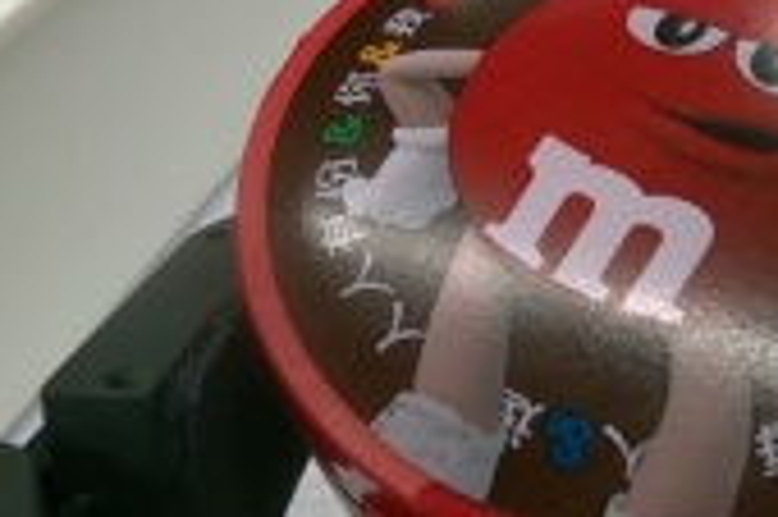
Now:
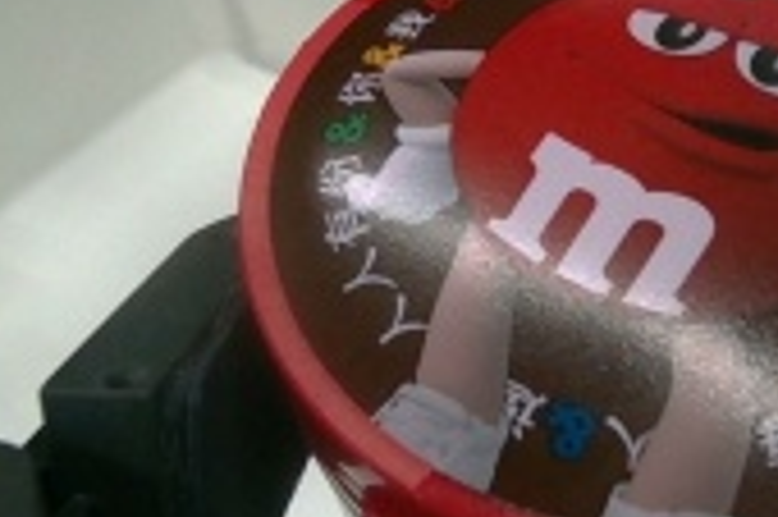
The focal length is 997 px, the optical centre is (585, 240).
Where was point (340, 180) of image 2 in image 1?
moved
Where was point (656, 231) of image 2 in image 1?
moved
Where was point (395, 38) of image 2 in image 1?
on the gripper
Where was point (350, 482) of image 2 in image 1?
on the gripper
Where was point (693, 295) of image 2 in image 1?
moved
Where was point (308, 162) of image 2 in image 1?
on the gripper
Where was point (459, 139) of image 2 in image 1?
moved
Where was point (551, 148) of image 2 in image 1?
moved
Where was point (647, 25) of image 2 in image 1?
moved
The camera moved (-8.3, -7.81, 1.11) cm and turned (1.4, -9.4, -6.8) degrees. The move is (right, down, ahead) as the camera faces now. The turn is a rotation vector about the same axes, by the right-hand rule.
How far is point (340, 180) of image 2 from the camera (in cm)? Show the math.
Same point in image 1: it moved, so can't triangulate
Depth by eye ≈ 8.1 cm
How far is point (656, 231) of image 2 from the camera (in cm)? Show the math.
Same point in image 1: it moved, so can't triangulate
Depth by eye ≈ 7.8 cm
